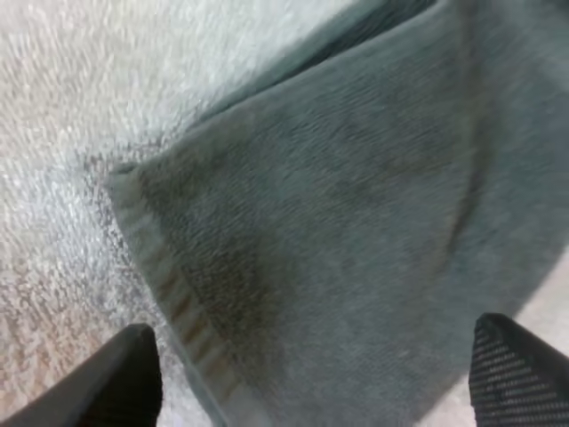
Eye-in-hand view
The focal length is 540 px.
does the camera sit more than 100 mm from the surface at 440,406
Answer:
Yes
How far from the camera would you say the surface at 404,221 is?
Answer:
226 mm
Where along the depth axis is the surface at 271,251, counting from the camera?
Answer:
204 mm
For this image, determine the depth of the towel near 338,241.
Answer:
215 mm
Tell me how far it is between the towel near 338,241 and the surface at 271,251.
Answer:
28 mm
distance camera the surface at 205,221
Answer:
194 mm
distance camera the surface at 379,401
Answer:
224 mm
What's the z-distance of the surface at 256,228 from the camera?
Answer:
202 mm
